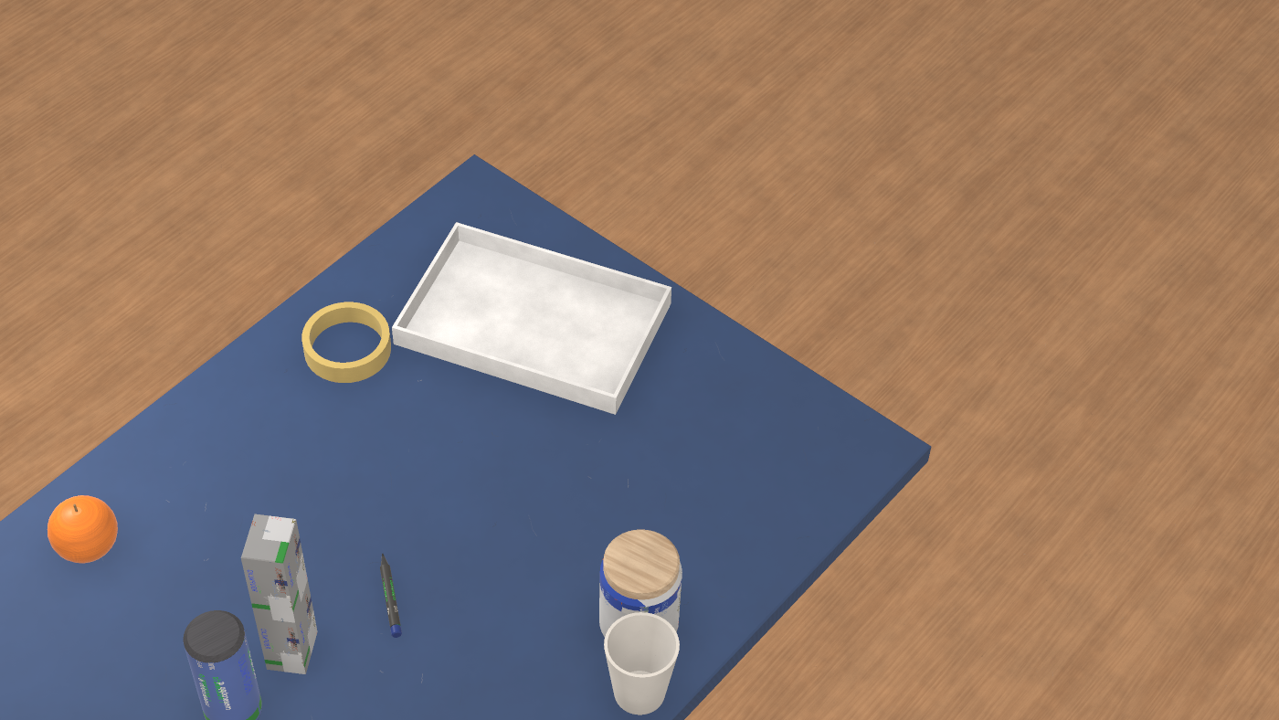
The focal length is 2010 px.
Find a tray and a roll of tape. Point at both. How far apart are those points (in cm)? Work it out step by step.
Tray: at (533, 317), depth: about 215.8 cm
Roll of tape: at (341, 316), depth: about 214.3 cm
Gap across the image: about 20.5 cm
Depth gap = 215.8 - 214.3 = 1.5 cm
Straight-line distance = sqrt(gap across the image^2 + depth gap^2) = sqrt(20.5^2 + 1.5^2) = 20.6 cm
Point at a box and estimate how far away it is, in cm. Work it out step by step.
Position in the image: (280, 593)
Opposite edges: (250, 599), (309, 588)
Size in pixels = sqrt((309 - 250)^2 + (599 - 588)^2) = 60 px
Actual size: about 5.7 cm
Depth = focal length * actual size / size in pixels = 2010 * 5.7 / 60 = 190.9 cm
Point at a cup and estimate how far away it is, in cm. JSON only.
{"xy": [640, 655], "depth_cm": 186.7}
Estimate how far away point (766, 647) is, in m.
2.763
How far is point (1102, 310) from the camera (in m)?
3.171
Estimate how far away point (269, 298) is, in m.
3.146
